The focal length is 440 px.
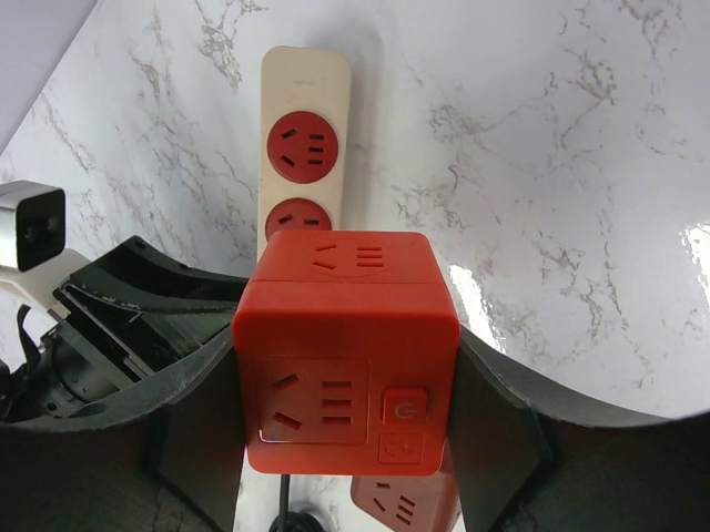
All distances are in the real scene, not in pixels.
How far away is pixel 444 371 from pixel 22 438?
0.299 feet

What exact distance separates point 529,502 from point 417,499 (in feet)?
0.525

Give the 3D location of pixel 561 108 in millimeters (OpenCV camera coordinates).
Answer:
(92, -70, 190)

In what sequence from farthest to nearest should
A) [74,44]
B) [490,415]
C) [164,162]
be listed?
[74,44], [164,162], [490,415]

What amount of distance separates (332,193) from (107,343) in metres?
0.152

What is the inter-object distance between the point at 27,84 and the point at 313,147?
0.385 metres

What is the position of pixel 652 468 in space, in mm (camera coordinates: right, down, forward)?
(32, 22, 46)

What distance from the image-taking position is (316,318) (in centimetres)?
10.8

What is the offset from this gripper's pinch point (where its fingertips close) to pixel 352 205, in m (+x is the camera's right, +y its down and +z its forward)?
(0.001, -0.058, 0.113)

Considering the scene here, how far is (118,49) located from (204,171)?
137mm

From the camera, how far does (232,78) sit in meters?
0.293

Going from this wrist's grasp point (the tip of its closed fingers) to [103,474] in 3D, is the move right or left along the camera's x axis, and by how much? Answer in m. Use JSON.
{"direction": "left", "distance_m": 0.031}

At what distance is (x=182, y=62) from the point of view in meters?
0.316

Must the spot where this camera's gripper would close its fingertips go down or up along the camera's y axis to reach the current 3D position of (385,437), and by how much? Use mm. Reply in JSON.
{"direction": "down", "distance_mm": 27}

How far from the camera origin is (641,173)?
17.9cm

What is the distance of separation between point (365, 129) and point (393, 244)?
12.2 cm

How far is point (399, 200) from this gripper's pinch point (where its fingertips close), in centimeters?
11.5

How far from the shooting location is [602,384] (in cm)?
20.7

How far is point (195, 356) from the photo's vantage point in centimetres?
10.6

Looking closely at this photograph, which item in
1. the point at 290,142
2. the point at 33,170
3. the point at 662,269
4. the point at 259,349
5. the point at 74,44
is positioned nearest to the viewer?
the point at 259,349

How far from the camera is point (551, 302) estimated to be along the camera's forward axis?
0.692 ft

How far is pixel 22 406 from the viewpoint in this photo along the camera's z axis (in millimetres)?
261

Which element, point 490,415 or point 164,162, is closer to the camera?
point 490,415

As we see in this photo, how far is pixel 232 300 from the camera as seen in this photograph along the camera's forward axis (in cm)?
27.7

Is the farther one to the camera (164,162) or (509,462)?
(164,162)

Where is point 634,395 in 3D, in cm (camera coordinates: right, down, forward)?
(13.1, 6.0, 20.0)

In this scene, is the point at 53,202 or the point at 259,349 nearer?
the point at 259,349
